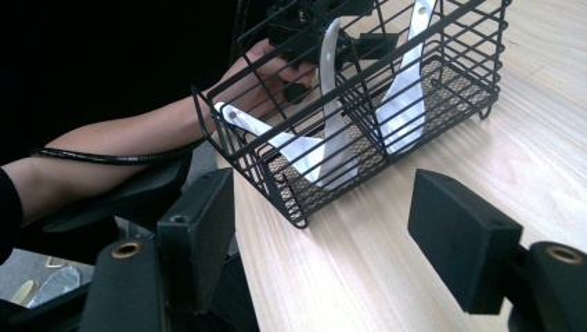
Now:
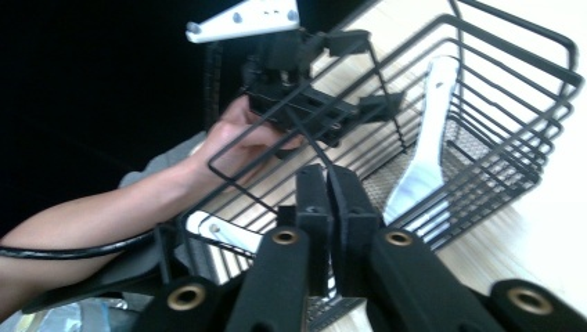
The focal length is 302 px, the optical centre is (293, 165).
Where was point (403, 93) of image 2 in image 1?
[399, 34]
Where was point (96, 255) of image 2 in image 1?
[124, 163]
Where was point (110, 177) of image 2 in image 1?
hidden
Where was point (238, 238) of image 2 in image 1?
[251, 124]
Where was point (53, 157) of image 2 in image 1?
hidden
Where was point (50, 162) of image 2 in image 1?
hidden
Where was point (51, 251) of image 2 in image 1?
[86, 154]
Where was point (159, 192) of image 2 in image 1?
[184, 114]
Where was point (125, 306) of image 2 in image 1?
hidden
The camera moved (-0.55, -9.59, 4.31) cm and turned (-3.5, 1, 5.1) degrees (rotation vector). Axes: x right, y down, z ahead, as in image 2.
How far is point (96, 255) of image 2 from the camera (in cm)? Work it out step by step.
Same point in image 1: (124, 163)
Lens distortion: small
With the camera's turn undone = (124, 163) rotated by (3.5, -1, -5.1) degrees = (117, 160)
Parallax in y = 160 - 255 = -95 px
Pixels from centre = 160 - 165 = -5 px
Depth = (focal length * move down - pixels from centre * move ahead) / parallax = (302 * (-9.59) - (-5) * 4.31) / (-95) = (-2896.18 - (-21.55)) / (-95) = -2874.63 / (-95) = 30.3 cm
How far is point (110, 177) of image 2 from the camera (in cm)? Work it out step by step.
Same point in image 1: hidden, so can't triangulate
Depth: about 131.5 cm
